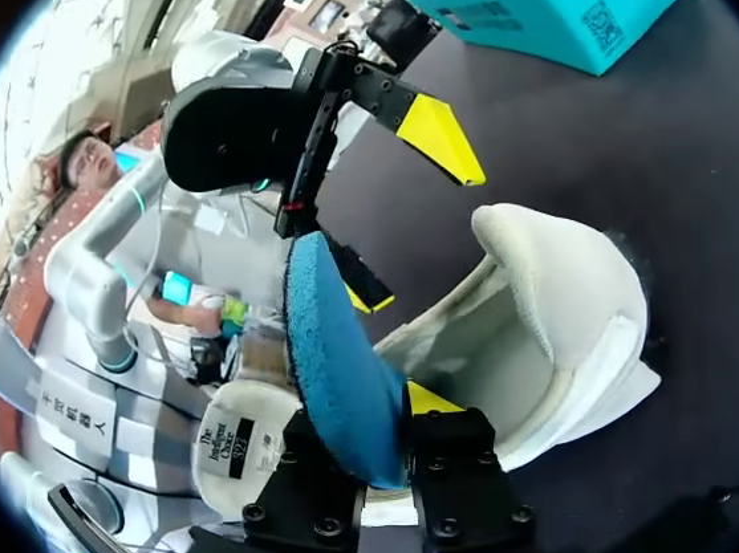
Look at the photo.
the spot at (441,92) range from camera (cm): 38
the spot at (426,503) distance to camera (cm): 5
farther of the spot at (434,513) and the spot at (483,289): spot at (483,289)
